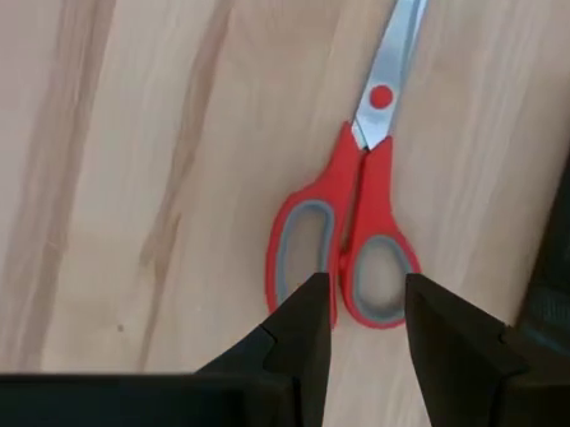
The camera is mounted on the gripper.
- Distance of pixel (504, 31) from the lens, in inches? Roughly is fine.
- Roughly 7 in.
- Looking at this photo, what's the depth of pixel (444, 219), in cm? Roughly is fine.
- Estimated at 20 cm.
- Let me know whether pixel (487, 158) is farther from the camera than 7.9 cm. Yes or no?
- Yes.
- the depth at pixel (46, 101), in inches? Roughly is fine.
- It's roughly 8 in from the lens.
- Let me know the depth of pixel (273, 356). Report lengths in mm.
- About 62 mm.
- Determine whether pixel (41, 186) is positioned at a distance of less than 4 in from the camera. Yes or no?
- No.
